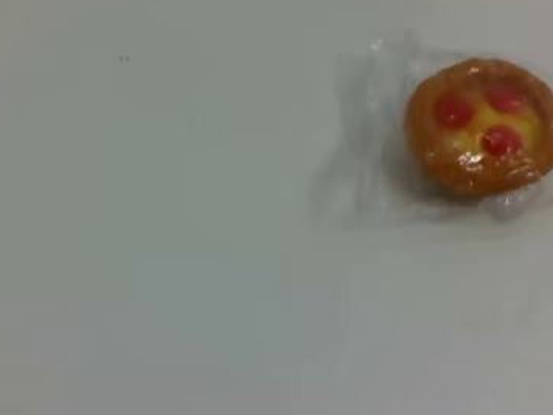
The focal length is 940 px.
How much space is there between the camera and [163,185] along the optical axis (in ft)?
1.44

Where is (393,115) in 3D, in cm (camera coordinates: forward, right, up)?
(46.7, 5.8, 4.5)

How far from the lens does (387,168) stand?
0.45 m

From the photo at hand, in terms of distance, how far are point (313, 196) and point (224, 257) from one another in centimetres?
5.2

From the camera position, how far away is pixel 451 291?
40.4 cm

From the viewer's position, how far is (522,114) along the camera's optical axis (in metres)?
0.43

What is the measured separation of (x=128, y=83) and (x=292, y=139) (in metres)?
0.09

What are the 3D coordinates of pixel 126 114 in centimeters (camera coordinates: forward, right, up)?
(46.7, -7.5, 4.6)

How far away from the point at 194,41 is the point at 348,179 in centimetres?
12.4

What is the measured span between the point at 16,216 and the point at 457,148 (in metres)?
0.20

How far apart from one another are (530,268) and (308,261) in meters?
0.09

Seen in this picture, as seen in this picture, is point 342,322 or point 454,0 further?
point 454,0

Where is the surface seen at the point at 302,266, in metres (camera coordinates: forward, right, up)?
(0.411, 0.011, -0.026)

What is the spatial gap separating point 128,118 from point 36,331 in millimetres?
125

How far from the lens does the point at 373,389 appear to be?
1.231ft

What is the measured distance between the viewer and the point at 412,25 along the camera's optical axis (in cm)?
50.9

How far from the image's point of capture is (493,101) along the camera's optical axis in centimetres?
43.8

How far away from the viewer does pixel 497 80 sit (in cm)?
44.5

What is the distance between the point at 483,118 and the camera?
43.2 centimetres

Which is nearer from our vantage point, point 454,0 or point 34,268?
point 34,268

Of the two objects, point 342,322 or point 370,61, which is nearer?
point 342,322
